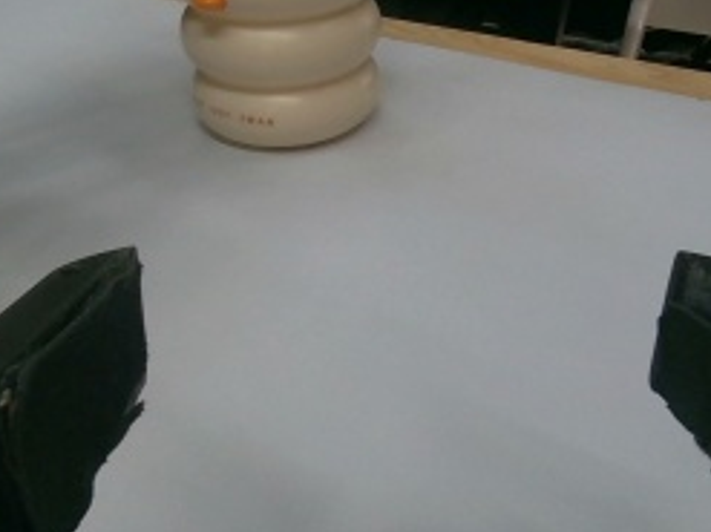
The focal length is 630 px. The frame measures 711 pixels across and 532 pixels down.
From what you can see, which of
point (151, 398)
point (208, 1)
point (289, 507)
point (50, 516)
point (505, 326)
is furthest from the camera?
point (208, 1)

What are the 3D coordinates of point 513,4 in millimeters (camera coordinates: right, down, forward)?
(465, -772, 1831)

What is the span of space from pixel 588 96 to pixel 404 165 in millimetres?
137

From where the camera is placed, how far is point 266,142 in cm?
31.3

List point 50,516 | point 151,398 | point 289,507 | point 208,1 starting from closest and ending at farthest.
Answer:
point 50,516 → point 289,507 → point 151,398 → point 208,1

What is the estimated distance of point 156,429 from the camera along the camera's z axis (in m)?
0.192

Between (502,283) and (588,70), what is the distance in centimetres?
27.9

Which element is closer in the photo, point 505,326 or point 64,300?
point 64,300

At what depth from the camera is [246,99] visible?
0.989 feet

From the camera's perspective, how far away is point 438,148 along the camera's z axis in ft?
1.059

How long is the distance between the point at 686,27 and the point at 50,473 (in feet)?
5.827

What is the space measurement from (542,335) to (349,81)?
16.3 centimetres

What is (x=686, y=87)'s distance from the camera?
42.3 centimetres

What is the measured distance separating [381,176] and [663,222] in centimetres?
12.5

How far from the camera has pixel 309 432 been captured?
19.0 cm

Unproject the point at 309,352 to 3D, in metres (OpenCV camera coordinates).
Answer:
(-0.016, 0.029, 0.215)

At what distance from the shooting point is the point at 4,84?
398mm

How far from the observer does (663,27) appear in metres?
1.542

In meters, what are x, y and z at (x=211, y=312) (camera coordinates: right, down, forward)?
(-0.053, 0.017, 0.231)

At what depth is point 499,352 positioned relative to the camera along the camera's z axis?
21.4 centimetres

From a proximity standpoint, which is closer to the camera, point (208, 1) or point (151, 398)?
point (151, 398)

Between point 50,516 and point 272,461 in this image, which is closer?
point 50,516

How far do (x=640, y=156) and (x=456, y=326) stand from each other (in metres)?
0.158
